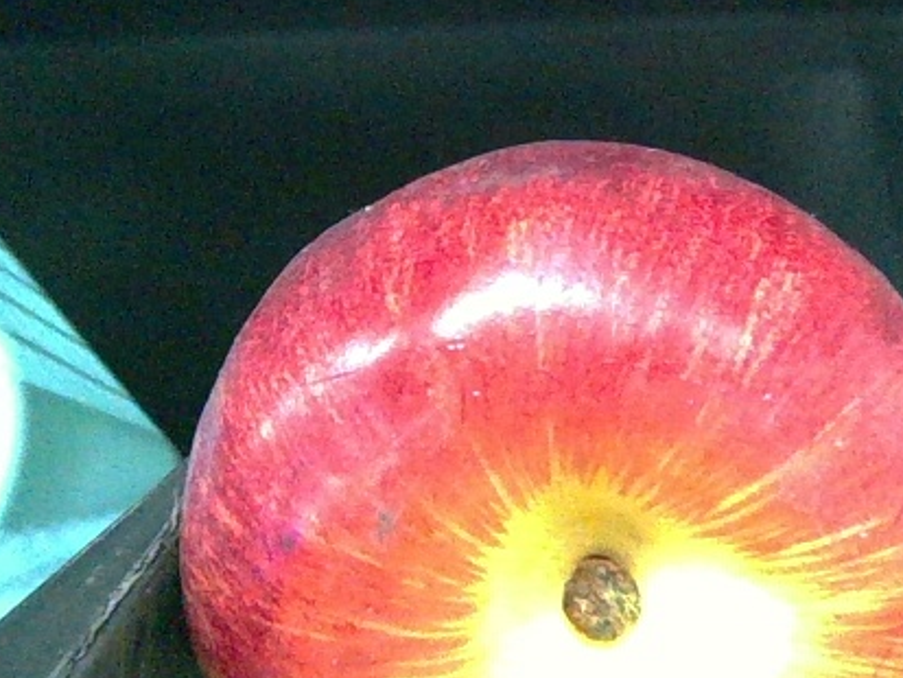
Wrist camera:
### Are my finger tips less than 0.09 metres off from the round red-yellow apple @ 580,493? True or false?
true

